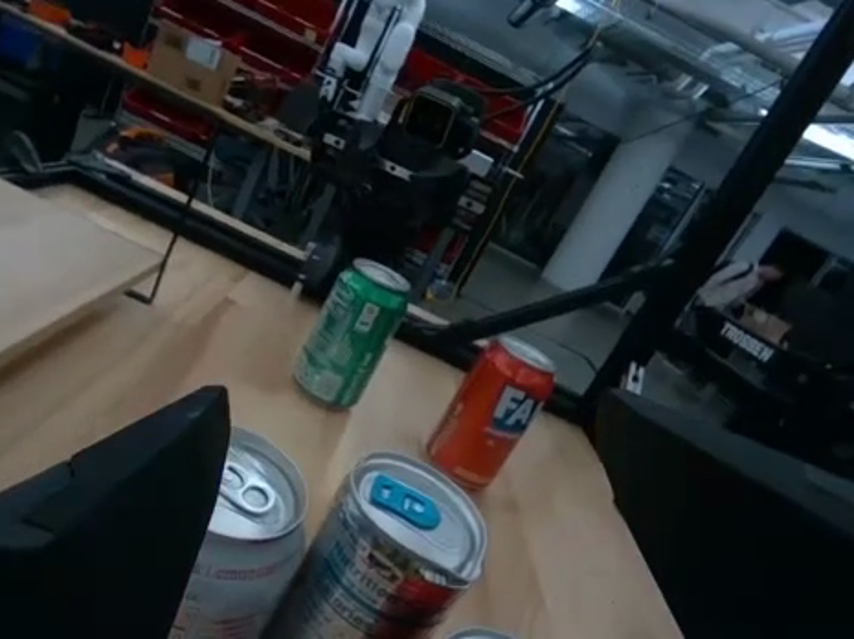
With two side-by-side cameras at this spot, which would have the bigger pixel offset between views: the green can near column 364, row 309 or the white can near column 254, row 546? The white can.
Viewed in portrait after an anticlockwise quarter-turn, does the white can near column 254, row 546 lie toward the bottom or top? Bottom.
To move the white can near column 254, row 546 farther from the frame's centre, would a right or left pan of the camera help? Right.
